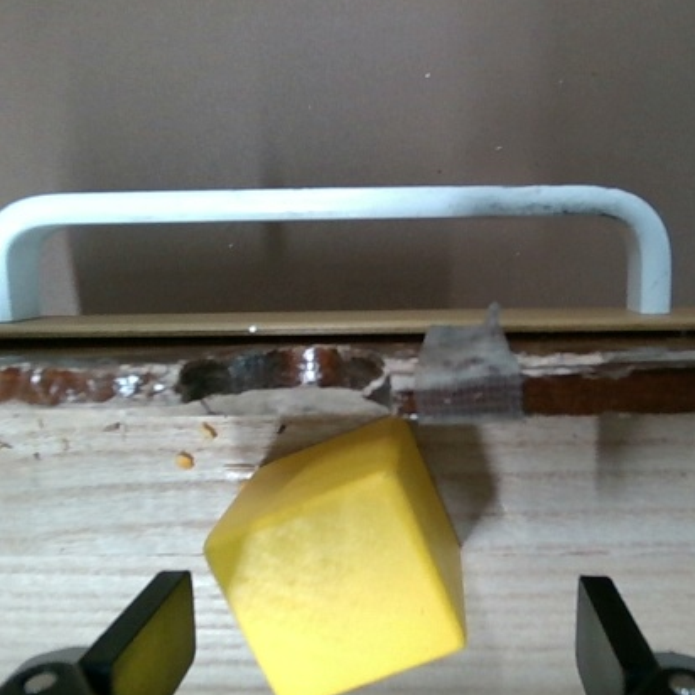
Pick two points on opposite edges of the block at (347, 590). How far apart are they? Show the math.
Actual size ≈ 6.5 cm
Opposite edges: (295, 453), (381, 678)
Size in pixels = sqrt((381 - 295)^2 + (678 - 453)^2) = 241 px
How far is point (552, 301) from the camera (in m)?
0.306
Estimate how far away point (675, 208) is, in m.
0.296
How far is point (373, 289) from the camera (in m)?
0.306
